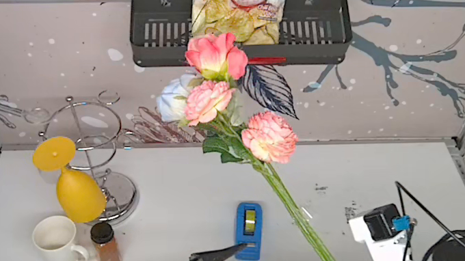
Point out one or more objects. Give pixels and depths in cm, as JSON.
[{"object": "chrome wire glass rack", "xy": [93, 126], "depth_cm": 123.4}, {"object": "white ceramic mug", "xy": [54, 234], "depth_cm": 98.9}, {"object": "yellow plastic wine glass", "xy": [79, 197], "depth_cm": 92.1}]
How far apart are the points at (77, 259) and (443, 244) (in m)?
0.71
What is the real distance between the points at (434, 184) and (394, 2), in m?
0.43
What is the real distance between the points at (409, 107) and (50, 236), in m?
0.88
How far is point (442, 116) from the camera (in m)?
1.22
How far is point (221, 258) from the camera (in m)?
0.66
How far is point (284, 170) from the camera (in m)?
0.65
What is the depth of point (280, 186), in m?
0.65
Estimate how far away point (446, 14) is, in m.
1.01
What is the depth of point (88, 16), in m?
1.02
